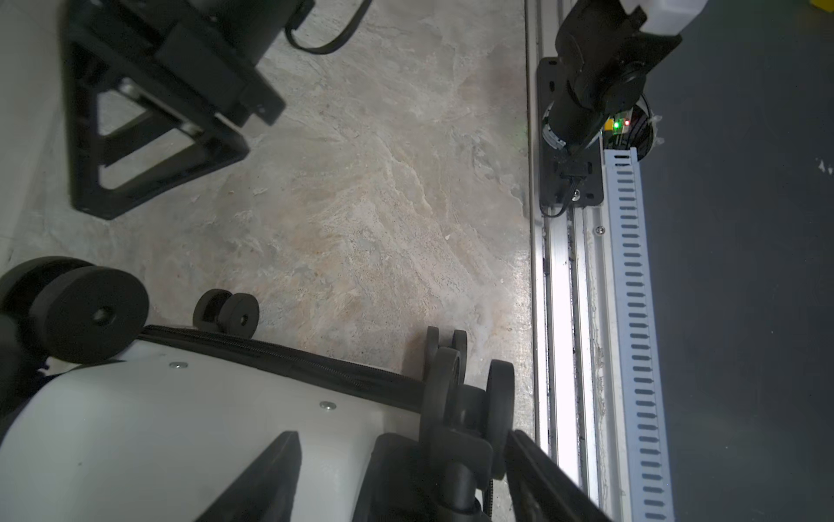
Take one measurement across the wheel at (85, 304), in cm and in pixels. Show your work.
Real size ≈ 5.9 cm
Edge pixels: (69, 272), (112, 356)
Apparent size = sqrt((112 - 69)^2 + (356 - 272)^2) = 94 px
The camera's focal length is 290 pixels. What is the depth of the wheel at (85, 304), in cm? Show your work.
Depth = focal length * real size / apparent size = 290 * 5.9 / 94 = 18.2 cm
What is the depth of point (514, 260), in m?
0.35
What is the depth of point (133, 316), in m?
0.21
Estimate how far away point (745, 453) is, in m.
0.30
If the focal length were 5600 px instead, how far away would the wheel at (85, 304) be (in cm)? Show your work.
Depth = focal length * real size / apparent size = 5600 * 5.9 / 94 = 351.5 cm
